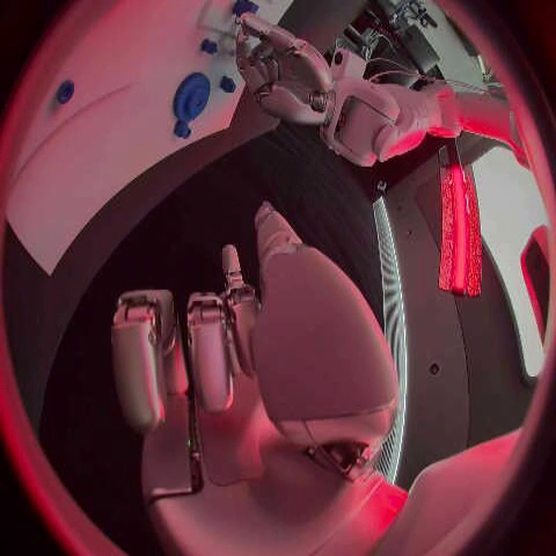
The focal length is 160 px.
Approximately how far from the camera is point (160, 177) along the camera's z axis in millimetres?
224

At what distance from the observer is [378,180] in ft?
6.810

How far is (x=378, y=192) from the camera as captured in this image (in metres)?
2.179

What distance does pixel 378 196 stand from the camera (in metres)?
2.210

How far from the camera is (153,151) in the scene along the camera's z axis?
156 mm

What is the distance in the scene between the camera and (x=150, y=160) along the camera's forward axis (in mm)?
161

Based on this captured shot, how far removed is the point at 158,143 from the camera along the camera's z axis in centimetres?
15.4

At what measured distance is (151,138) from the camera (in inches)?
5.39
